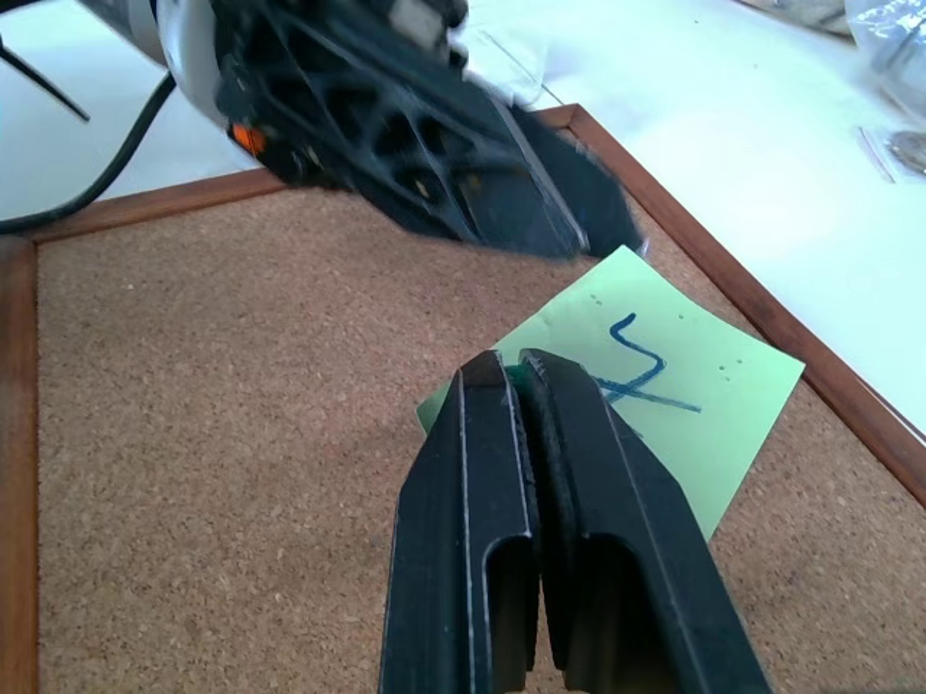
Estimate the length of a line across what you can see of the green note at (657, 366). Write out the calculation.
True span ~ 5.2 cm
Opposite edges: (567, 288), (757, 453)
Span in the image = sqrt((757 - 567)**2 + (453 - 288)**2) = 252 px
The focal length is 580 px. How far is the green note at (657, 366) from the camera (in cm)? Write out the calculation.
Depth = focal length * true span / span in the image = 580 * 5.2 / 252 = 12.0 cm
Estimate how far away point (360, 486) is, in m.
0.180
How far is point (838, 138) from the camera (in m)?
0.344
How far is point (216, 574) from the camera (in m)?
0.161
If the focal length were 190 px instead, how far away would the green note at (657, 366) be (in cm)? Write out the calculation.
Depth = focal length * true span / span in the image = 190 * 5.2 / 252 = 3.9 cm
